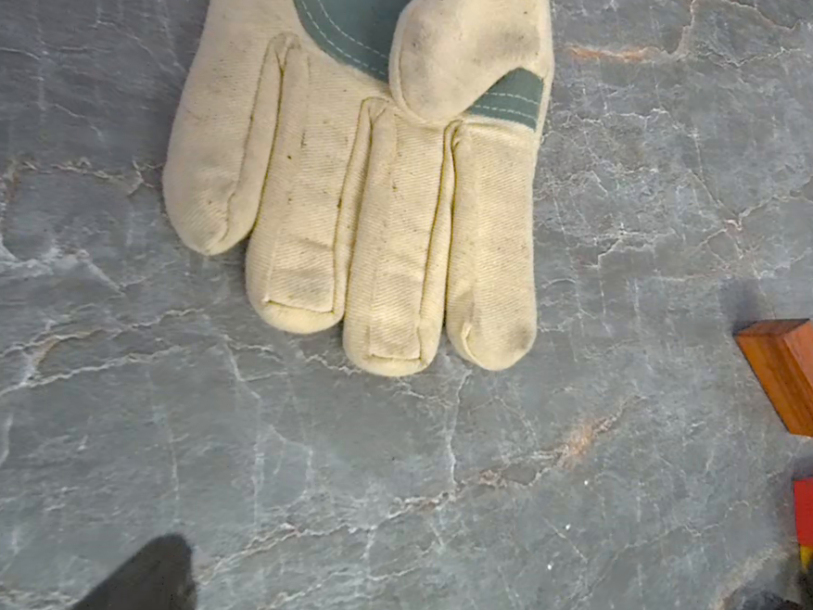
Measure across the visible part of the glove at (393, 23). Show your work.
True size ≈ 13.1 cm
Endpoints: (209, 9), (550, 36)
Apparent size = √((550 - 209)² + (36 - 9)²) = 342 px
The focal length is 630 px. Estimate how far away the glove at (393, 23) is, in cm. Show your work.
Depth = focal length · true size / apparent size = 630 · 13.1 / 342 = 24.1 cm
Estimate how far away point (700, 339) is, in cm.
31.6
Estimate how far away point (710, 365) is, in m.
0.316
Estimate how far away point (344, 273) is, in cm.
21.2
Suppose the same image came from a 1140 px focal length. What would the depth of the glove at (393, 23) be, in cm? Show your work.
Depth = focal length · true size / apparent size = 1140 · 13.1 / 342 = 43.7 cm
